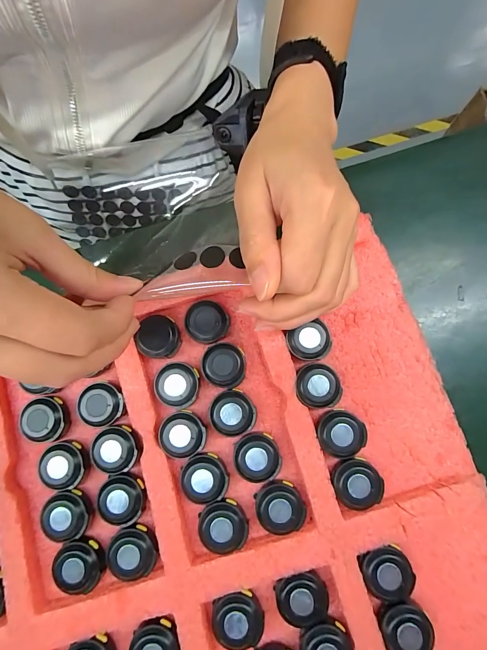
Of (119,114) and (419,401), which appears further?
(119,114)

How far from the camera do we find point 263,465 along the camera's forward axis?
0.207 metres

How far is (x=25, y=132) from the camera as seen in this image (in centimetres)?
24.7

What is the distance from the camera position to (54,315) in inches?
4.91

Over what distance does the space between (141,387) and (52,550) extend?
0.400 ft

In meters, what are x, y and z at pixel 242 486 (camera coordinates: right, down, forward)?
(-0.001, 0.106, 0.217)

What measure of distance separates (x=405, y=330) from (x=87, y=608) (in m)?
0.268

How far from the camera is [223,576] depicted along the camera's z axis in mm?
199

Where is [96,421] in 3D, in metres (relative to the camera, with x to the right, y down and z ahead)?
(-0.097, 0.064, 0.217)

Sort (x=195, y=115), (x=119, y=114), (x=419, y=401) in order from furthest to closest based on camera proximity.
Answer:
(x=195, y=115), (x=119, y=114), (x=419, y=401)

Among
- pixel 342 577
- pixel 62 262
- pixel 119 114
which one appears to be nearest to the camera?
pixel 62 262

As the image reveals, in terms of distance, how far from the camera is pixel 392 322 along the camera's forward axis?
0.230m

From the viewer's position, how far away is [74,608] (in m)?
0.200

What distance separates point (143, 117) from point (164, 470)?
0.268 metres

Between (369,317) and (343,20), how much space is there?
0.815 feet

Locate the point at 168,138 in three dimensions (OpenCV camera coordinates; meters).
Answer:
(-0.073, -0.181, 0.320)

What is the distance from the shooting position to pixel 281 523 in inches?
7.98

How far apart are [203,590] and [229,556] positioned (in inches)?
0.95

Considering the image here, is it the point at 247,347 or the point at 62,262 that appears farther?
the point at 247,347

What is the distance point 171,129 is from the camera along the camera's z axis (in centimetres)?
31.9

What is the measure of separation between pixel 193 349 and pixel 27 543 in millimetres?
161

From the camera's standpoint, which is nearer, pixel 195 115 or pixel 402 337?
pixel 402 337

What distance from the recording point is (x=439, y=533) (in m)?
0.203
